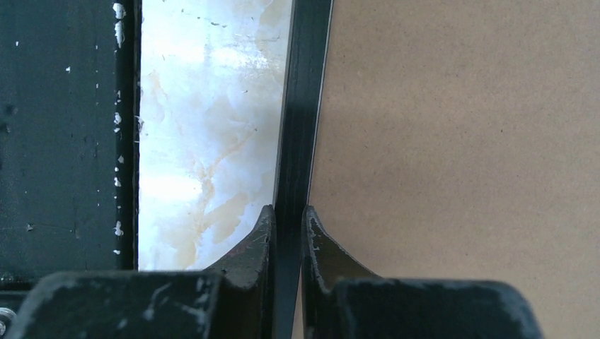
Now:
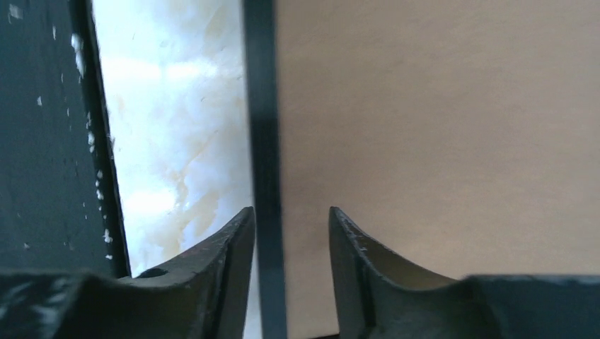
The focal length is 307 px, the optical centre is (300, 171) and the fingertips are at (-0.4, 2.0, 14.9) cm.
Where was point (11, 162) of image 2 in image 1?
[26, 132]
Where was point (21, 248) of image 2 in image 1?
[23, 229]
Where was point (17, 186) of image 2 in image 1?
[29, 159]
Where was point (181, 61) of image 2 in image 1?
[230, 47]
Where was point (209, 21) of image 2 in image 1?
[267, 6]
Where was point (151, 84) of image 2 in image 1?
[193, 67]
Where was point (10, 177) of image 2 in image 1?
[23, 149]
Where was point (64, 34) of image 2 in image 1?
[106, 0]
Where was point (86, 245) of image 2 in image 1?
[94, 235]
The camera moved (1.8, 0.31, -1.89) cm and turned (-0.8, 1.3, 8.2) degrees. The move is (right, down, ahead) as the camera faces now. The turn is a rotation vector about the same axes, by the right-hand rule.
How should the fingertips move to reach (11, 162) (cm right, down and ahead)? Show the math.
Same point in image 1: (26, 132)
Lens distortion: small
With the camera's turn undone = (26, 132) rotated by (0.8, -1.3, -8.2) degrees = (10, 168)
Shift in y = 168 - 162 = 6 px, too small to triangulate
Depth by eye ≈ 14.7 cm
Right of the camera ≈ -14.0 cm
Down from the camera ≈ -0.5 cm
Offset = (right, down, depth) - fingertips = (-14.0, -0.5, 14.7) - (-0.4, 2.0, 14.9) = (-13.6, -2.5, -0.2) cm
Between the fingers? no
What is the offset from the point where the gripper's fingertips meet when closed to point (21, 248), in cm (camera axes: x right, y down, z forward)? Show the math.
Same point in image 1: (23, 229)
Lens distortion: small
With the camera's turn undone = (23, 229) rotated by (0.8, -1.3, -8.2) degrees = (22, 266)
Shift in y = 266 - 248 = 18 px
Pixels from centre = 266 - 171 = 95 px
Depth = (focal length × move down - pixels from centre × move ahead) / shift = (307 × 0.31 - 95 × (-1.89)) / 18 = (95.17 - (-179.55)) / 18 = 274.72 / 18 = 15.3 cm
Right of the camera ≈ -14.1 cm
Down from the camera ≈ 3.9 cm
Offset = (right, down, depth) - fingertips = (-14.1, 3.9, 15.3) - (-0.4, 2.0, 14.9) = (-13.7, 1.9, 0.4) cm
Between the fingers? no
